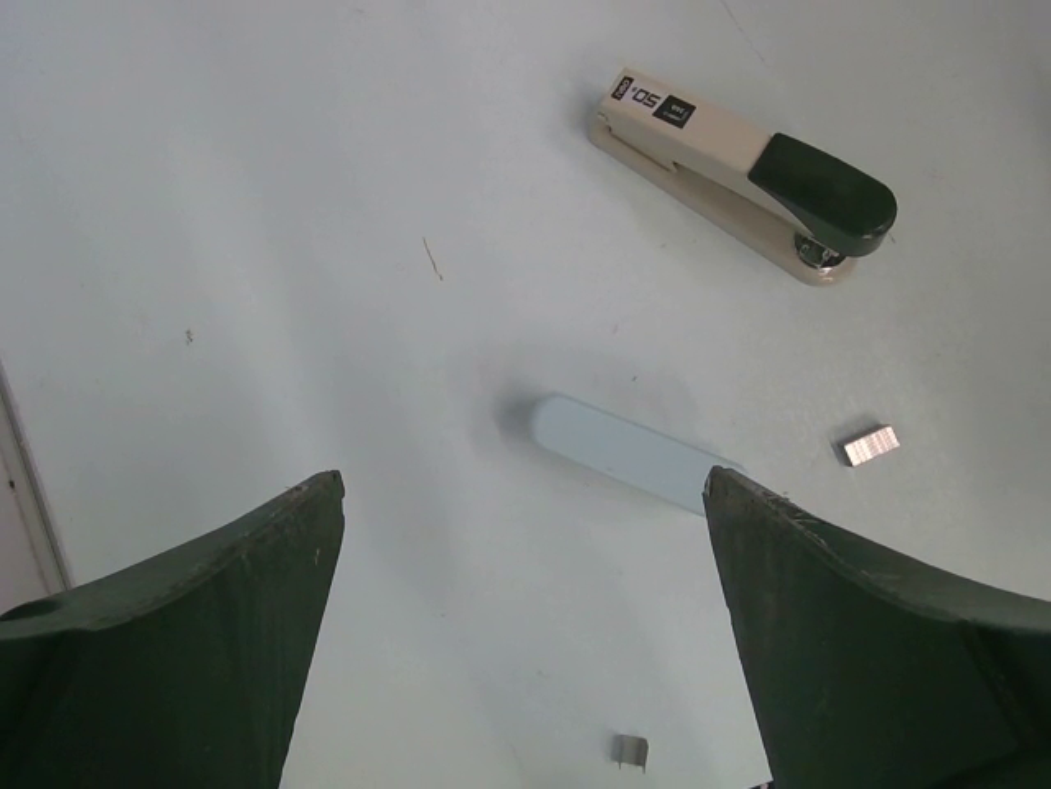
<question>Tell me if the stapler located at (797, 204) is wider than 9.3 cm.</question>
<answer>No.</answer>
